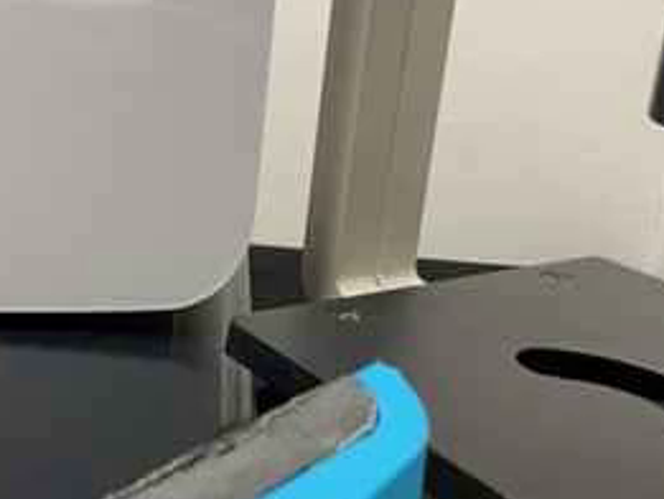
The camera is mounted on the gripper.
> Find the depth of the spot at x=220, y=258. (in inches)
14.6 in.
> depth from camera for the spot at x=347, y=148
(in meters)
0.395 m.
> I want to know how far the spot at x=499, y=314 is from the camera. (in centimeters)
35.7 cm.
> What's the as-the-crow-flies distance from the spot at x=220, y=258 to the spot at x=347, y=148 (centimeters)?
6.1 cm.
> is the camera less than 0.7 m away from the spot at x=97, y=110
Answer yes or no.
Yes.
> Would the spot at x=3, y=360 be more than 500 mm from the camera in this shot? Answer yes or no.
No.
